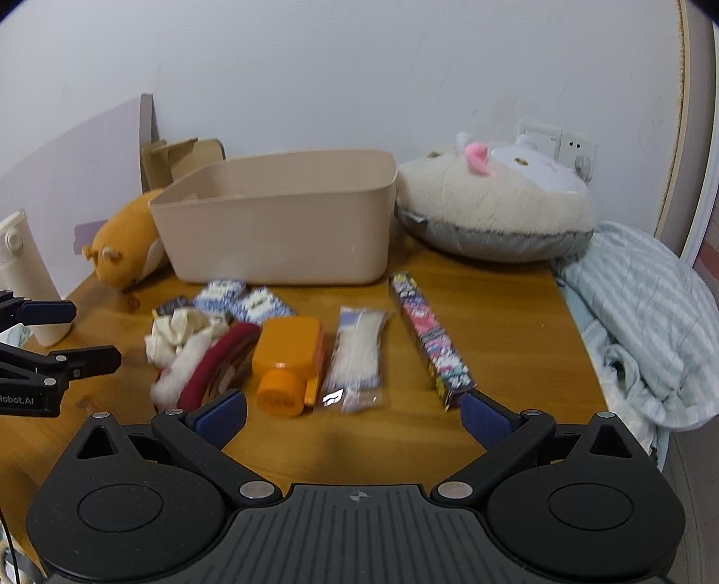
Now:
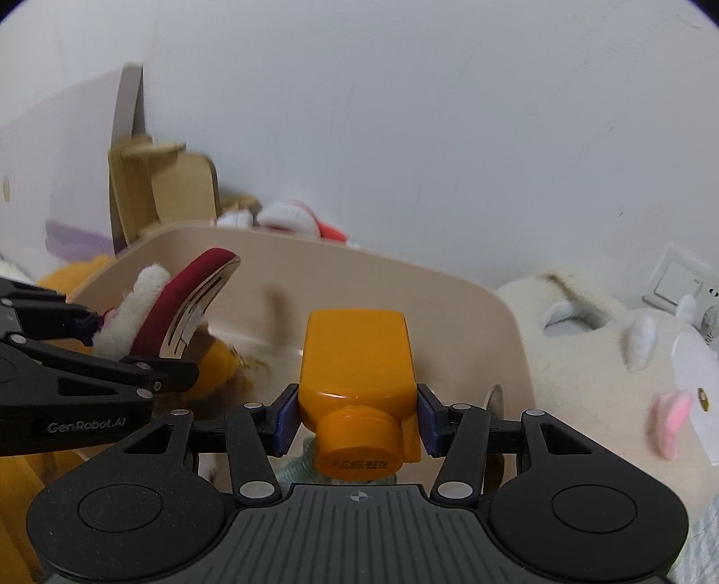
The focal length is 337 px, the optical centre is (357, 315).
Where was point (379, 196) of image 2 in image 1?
[324, 143]
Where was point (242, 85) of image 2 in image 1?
[229, 95]
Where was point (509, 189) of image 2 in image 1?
[398, 118]
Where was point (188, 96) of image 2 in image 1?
[192, 109]
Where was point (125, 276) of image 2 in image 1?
[190, 185]
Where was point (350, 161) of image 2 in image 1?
[303, 126]
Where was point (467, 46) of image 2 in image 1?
[355, 46]
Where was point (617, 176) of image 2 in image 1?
[462, 91]
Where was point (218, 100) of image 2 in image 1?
[214, 108]
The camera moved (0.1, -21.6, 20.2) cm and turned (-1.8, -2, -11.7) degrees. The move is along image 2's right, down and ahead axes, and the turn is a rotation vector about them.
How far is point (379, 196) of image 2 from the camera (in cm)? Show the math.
In image 1: (324, 143)
Lens distortion: too large to triangulate
Estimated depth ≈ 37.9 cm
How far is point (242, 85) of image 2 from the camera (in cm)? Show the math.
In image 1: (229, 95)
Lens distortion: too large to triangulate
Estimated depth ≈ 33.4 cm
